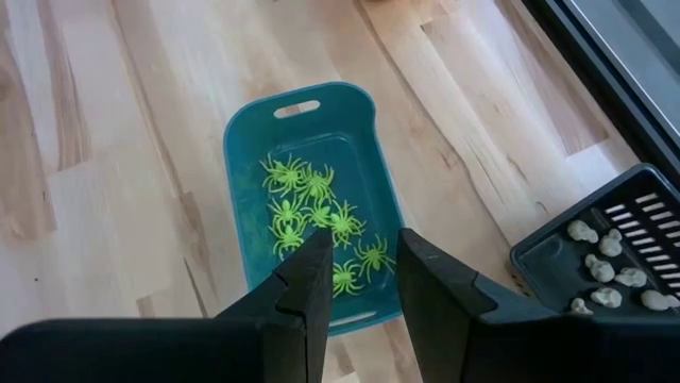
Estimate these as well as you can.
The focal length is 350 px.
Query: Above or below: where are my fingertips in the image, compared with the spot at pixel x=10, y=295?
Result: above
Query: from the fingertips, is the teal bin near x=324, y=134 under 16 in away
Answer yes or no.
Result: yes
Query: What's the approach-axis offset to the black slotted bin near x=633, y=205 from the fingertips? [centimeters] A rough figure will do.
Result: approximately 12 cm
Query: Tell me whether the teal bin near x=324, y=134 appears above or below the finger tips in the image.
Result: above
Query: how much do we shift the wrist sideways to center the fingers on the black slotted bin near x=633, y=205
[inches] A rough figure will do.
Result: 8 in to the right
